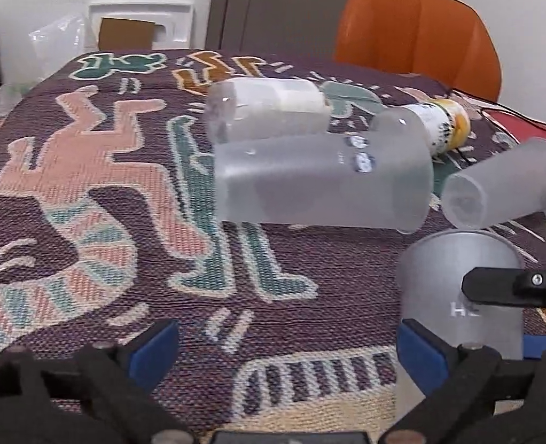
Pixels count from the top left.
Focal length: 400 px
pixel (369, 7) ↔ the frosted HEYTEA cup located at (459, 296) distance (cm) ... 76.1
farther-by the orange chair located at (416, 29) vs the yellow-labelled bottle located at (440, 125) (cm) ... 46.1
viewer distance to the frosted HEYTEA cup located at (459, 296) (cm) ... 18.4
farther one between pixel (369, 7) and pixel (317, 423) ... pixel (369, 7)
